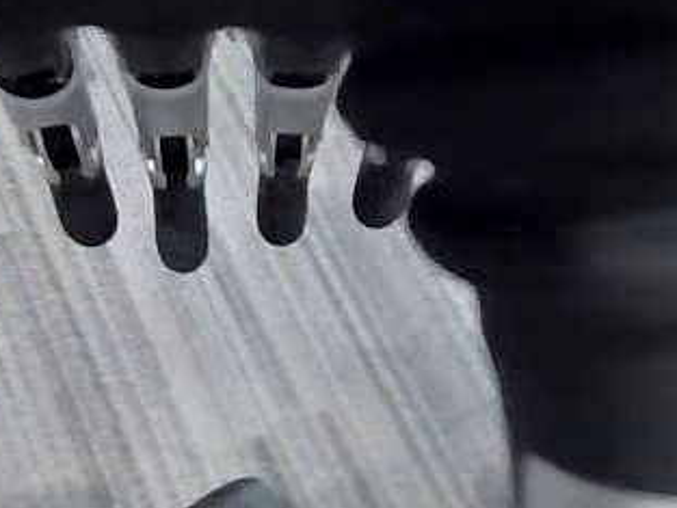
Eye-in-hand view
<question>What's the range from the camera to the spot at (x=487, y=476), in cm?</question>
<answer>61.7 cm</answer>
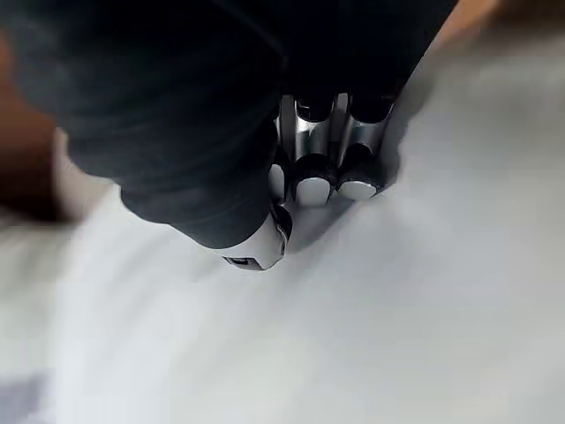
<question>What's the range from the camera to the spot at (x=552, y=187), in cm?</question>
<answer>7.5 cm</answer>
